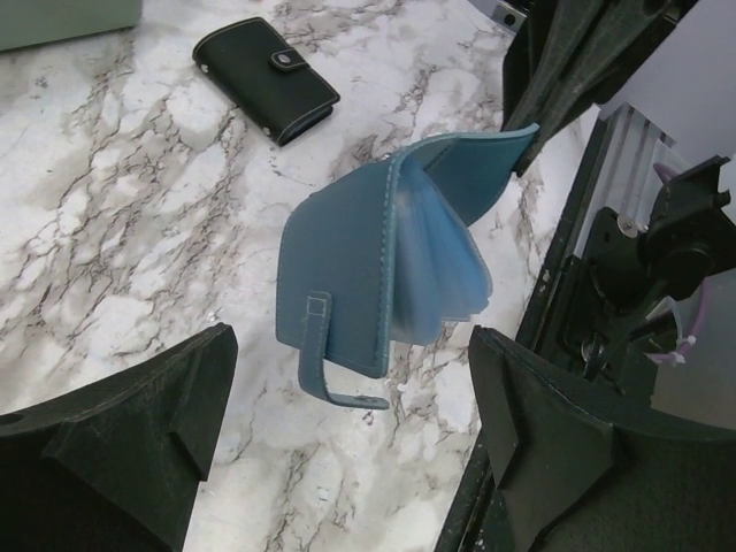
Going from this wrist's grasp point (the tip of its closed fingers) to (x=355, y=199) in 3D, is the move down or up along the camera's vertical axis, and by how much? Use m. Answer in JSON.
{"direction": "up", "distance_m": 0.048}

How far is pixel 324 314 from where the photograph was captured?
164mm

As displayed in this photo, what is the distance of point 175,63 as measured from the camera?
37.3 centimetres

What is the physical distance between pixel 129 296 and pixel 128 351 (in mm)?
37

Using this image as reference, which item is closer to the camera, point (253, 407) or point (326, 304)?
point (326, 304)

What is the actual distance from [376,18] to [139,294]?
0.39 m

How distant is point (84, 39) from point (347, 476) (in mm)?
386

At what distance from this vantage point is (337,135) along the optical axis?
1.345 feet

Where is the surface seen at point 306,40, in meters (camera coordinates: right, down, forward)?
(-0.064, -0.237, 0.440)

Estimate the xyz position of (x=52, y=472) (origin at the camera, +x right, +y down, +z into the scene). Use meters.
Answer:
(-0.047, 0.028, 0.065)

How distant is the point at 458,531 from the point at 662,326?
1.061ft

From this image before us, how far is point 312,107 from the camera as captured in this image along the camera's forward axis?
14.84 inches

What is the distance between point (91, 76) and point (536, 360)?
1.264 ft

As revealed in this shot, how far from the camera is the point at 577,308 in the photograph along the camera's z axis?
1.419 feet

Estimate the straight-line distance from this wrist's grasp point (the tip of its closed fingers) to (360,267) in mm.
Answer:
25

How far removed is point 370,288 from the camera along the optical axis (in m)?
0.15

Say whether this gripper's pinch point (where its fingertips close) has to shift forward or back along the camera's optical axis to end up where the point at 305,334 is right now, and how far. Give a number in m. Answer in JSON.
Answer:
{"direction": "forward", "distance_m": 0.021}

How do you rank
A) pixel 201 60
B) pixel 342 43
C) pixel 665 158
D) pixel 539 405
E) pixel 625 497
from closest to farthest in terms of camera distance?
pixel 625 497 < pixel 539 405 < pixel 201 60 < pixel 342 43 < pixel 665 158

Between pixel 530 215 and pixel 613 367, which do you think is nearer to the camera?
pixel 613 367

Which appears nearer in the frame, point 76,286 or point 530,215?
point 76,286

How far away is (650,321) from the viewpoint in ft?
1.56

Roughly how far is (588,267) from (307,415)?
0.32 m

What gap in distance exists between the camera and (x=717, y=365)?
0.48 meters

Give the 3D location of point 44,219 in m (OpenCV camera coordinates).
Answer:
(-0.214, -0.041, 0.290)

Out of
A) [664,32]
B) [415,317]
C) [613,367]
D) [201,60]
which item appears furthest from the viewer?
[613,367]

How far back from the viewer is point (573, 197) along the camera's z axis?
0.51 meters

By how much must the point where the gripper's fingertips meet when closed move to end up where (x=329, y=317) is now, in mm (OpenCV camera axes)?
(-9, -6, 16)
